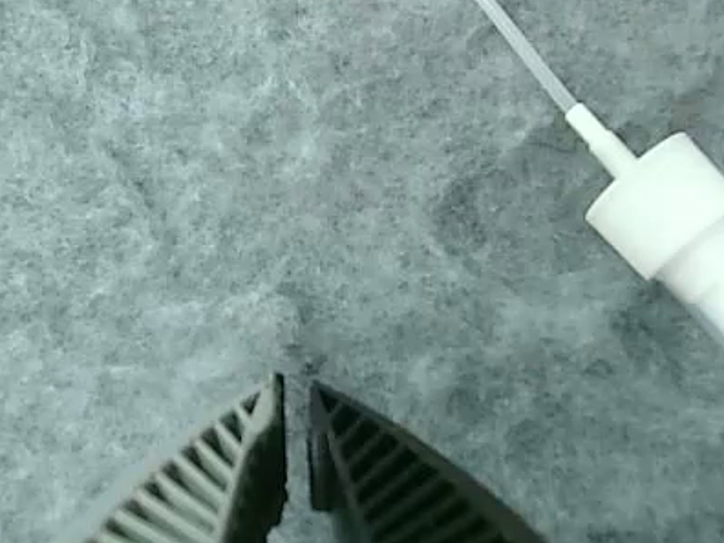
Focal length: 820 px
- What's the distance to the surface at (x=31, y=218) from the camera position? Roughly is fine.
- The range from the camera to the surface at (x=31, y=218) is 0.16 m.
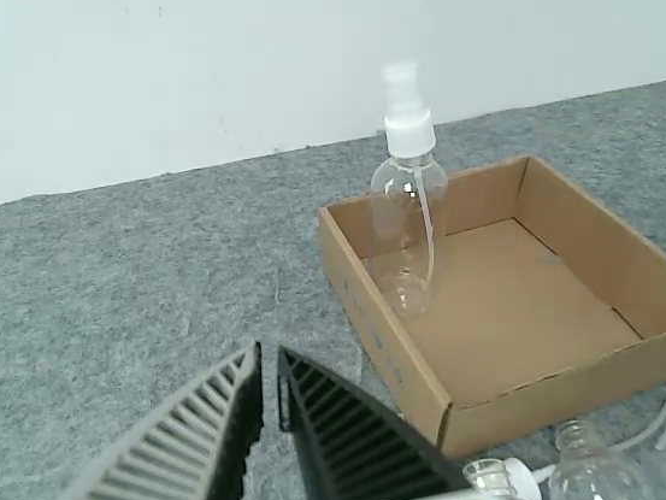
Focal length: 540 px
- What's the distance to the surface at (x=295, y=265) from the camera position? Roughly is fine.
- The range from the camera to the surface at (x=295, y=265) is 0.33 m.
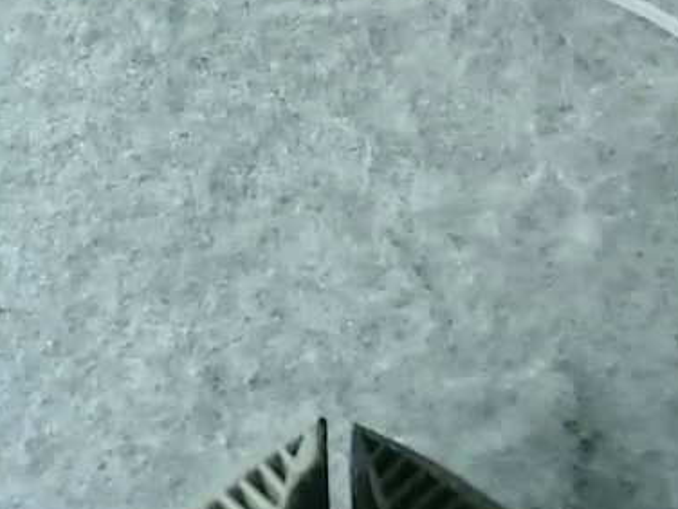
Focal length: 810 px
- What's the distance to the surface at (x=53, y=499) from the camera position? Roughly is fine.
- The range from the camera to the surface at (x=53, y=499) is 0.19 m.
